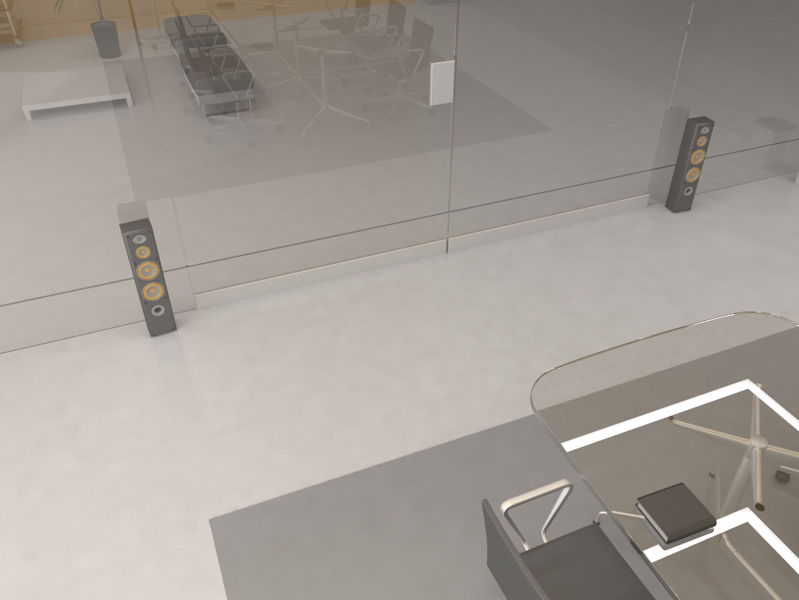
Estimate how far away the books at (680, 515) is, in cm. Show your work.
Edges: (659, 489), (691, 540)
True size ≈ 18.7 cm
Size in pixels = √((691 - 659)² + (540 - 489)²) = 60 px
Focal length ≈ 690 px
Distance = focal length × true size / size in pixels = 690 × 18.7 / 60 = 215.1 cm
